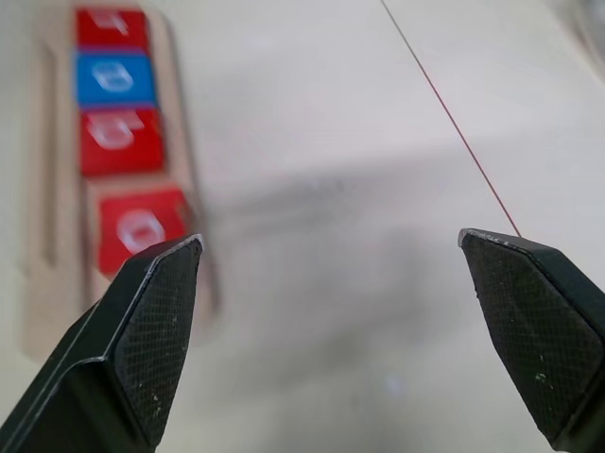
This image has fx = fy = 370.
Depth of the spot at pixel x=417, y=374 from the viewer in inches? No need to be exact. 5
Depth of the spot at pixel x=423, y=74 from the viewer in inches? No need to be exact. 8
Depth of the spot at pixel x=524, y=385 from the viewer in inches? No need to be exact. 3
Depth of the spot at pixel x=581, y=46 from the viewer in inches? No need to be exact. 10
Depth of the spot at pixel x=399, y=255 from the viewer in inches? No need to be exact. 6
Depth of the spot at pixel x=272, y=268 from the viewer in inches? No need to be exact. 6
